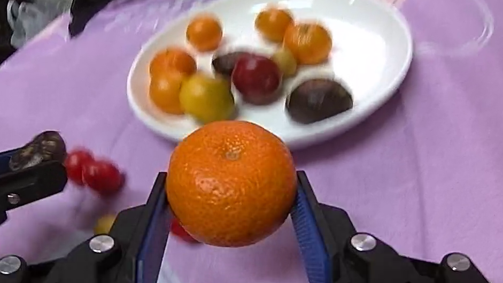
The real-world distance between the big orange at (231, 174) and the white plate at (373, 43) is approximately 22.9 cm.
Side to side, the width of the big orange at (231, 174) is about 4.3 cm.
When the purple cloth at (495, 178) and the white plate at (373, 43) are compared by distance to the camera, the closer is the purple cloth.
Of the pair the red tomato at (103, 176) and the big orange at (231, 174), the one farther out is the red tomato.
